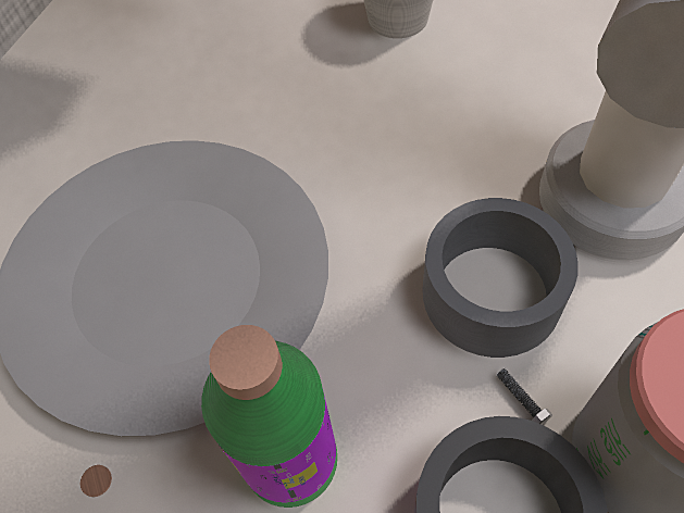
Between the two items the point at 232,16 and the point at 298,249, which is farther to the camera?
the point at 232,16

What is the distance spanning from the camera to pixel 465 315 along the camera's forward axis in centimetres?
43.4

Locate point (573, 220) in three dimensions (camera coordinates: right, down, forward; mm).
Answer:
(162, -25, 488)

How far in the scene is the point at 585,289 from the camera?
49.1cm

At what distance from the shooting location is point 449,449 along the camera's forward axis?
39.2 cm

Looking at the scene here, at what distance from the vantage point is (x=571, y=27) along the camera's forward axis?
2.055 ft

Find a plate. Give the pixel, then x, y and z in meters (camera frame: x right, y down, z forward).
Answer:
[154, 282], at (-0.137, 0.019, 0.511)

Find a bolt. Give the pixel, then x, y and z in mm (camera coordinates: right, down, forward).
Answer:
[524,398], at (116, 90, 444)

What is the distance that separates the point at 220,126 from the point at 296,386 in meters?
0.326

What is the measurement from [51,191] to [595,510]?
457 millimetres

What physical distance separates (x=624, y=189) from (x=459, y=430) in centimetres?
20.2

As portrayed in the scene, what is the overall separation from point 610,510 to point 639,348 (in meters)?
0.126

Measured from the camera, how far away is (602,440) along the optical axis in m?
0.370

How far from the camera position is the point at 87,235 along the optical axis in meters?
0.533

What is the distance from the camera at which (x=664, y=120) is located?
390 millimetres

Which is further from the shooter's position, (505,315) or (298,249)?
(298,249)

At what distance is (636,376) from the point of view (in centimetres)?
32.7

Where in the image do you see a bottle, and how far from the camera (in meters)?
[270, 416], 0.317 meters

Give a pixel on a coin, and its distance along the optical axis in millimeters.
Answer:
(96,480), 441 millimeters

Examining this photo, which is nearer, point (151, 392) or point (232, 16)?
point (151, 392)

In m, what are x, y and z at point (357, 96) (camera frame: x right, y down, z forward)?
(0.013, -0.138, 0.599)
